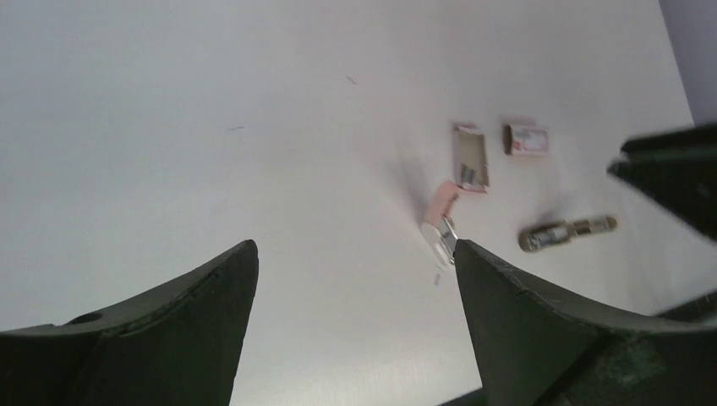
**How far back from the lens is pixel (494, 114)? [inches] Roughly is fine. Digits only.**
18

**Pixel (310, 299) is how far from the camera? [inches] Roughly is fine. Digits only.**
13

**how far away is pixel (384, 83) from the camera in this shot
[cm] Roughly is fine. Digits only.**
41

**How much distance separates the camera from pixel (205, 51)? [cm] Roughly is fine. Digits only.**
34

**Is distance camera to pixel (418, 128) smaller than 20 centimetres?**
no

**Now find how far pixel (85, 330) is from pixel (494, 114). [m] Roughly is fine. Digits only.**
0.48

